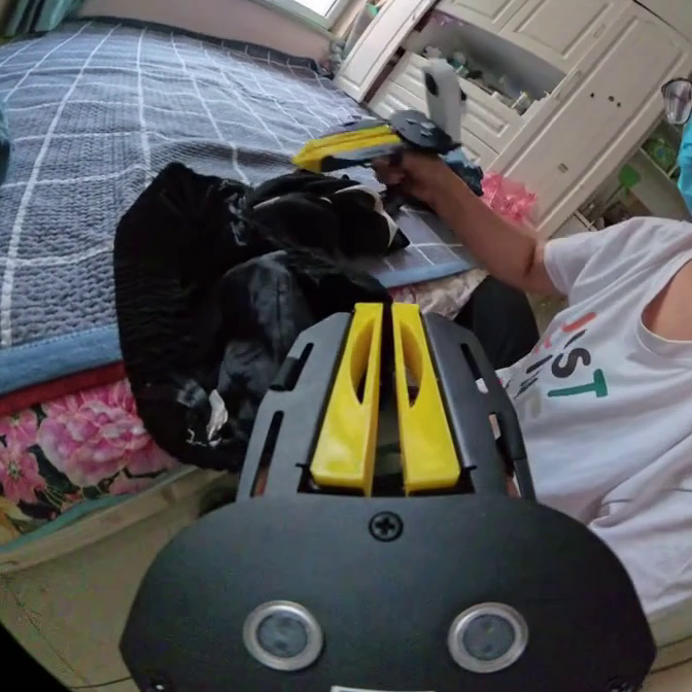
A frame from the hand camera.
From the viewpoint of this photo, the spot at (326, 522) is 5.3 cm away.
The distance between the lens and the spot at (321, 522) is 5.4 cm.
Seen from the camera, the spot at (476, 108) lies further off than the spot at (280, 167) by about 57.2 cm.
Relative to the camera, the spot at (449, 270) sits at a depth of 69.0 cm.
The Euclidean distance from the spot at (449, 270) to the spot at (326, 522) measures 72.6 cm.
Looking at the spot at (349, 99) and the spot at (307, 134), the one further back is the spot at (349, 99).
